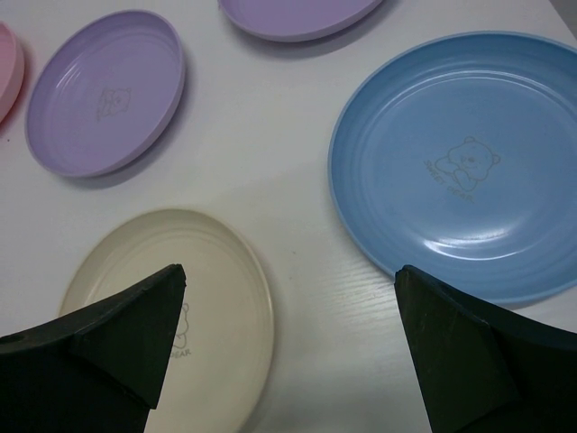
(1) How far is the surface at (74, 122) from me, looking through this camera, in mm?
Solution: About 391 mm
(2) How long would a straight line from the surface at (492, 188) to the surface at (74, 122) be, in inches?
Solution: About 16.5 in
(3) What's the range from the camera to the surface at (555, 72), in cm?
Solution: About 25.0 cm
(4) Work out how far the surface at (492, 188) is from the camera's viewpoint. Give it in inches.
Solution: About 9.7 in
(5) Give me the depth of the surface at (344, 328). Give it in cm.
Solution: About 25.3 cm
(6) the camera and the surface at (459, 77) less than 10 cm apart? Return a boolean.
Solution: False
